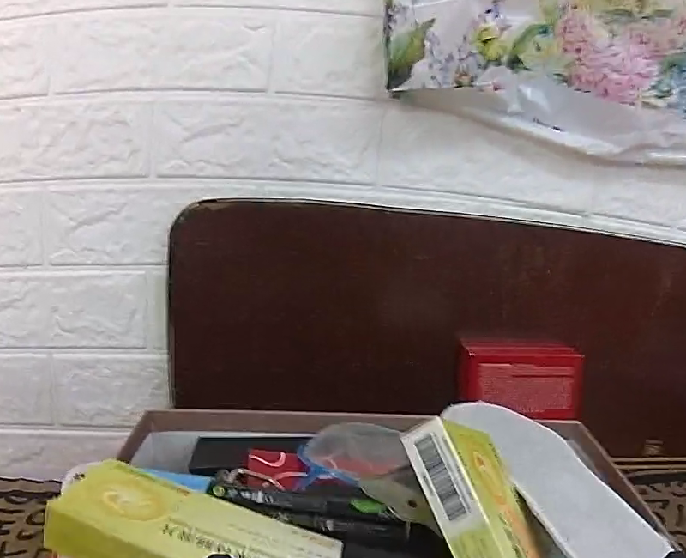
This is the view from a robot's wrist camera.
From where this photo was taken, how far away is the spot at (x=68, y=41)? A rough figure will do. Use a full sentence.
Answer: Along the camera's viewing axis, the spot at (x=68, y=41) is 18 inches out.
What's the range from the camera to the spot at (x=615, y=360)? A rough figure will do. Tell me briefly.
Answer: The scene depth at the spot at (x=615, y=360) is 21 inches.
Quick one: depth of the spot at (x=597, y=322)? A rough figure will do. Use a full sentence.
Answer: The distance between the lens and the spot at (x=597, y=322) is 21 inches.
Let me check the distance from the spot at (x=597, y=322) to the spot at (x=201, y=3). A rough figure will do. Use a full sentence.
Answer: The distance from the spot at (x=597, y=322) to the spot at (x=201, y=3) is 17 inches.
